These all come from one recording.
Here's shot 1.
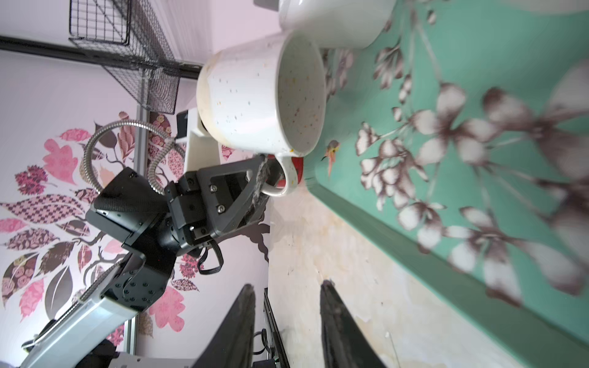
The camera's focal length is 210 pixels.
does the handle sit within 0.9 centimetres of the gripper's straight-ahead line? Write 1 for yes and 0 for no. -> 0
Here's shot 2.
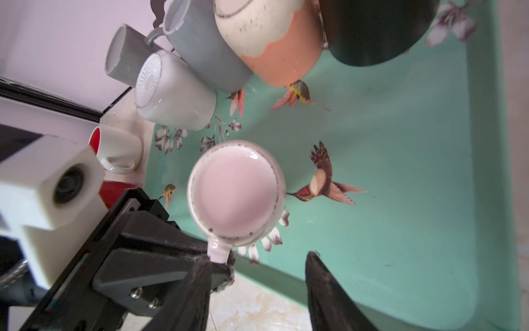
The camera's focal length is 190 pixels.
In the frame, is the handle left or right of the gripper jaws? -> left
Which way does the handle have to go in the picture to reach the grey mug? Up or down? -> up
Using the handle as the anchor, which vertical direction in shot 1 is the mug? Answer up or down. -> up
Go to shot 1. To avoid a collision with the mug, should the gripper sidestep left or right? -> right
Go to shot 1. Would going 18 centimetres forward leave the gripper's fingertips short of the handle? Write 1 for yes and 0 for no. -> 0
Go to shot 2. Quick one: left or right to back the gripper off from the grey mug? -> right
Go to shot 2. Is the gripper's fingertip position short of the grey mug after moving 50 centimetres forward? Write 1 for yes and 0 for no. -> 0
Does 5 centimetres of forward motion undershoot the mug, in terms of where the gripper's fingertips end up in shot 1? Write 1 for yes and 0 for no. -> 1
